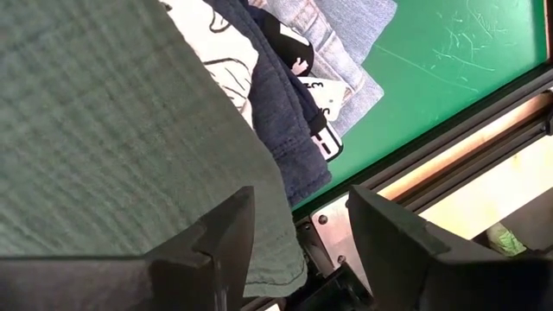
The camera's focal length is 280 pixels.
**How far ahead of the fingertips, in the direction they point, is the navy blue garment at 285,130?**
6.5 cm.

